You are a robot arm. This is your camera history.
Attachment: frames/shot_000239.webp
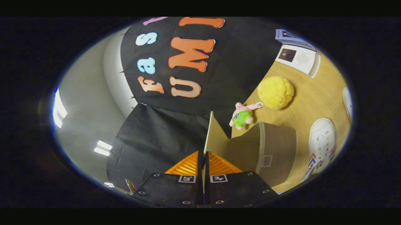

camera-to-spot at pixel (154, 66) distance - 51.8cm.
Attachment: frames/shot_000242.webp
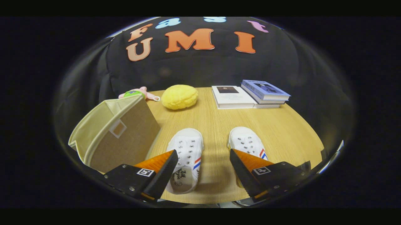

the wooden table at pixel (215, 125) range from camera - 24.7cm.
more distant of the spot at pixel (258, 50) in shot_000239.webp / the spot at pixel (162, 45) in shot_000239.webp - The spot at pixel (162, 45) in shot_000239.webp.
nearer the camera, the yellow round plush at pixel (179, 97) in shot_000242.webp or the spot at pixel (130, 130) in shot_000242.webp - The spot at pixel (130, 130) in shot_000242.webp.
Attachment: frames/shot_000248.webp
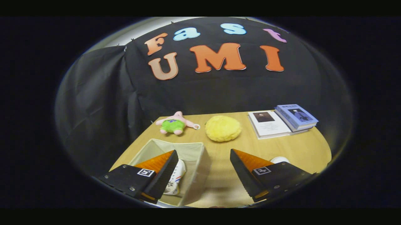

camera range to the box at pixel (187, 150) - 22.4cm.
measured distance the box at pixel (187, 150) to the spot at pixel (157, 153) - 11.5cm.
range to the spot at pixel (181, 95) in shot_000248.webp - 60.6cm.
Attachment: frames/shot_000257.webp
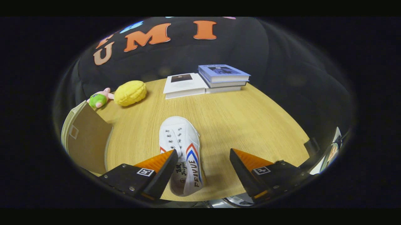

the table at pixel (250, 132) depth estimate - 18.2cm.
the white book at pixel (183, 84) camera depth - 32.2cm.
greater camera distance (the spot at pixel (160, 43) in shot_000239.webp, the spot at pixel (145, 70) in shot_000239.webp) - The spot at pixel (145, 70) in shot_000239.webp.
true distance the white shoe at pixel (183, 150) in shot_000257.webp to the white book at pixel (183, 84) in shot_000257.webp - 25.6cm.
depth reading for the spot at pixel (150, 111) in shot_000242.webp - 20.5cm.
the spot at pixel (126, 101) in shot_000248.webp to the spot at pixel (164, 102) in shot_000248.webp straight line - 33.0cm.
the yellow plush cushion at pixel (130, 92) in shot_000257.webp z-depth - 23.6cm.
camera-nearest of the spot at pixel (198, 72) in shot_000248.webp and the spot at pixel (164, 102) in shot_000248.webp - The spot at pixel (198, 72) in shot_000248.webp.
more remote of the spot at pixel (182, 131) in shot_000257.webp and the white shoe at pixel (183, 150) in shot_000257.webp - The spot at pixel (182, 131) in shot_000257.webp.
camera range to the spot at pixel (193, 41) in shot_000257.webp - 41.7cm.
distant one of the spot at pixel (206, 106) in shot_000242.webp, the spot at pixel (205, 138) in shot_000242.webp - The spot at pixel (206, 106) in shot_000242.webp.
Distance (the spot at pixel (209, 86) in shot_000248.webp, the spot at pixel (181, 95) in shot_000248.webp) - 20.9cm.
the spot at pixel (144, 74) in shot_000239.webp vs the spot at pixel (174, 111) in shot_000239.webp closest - The spot at pixel (144, 74) in shot_000239.webp.
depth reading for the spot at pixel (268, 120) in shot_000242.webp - 24.3cm.
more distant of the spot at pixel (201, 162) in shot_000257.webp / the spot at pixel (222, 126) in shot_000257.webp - The spot at pixel (222, 126) in shot_000257.webp.
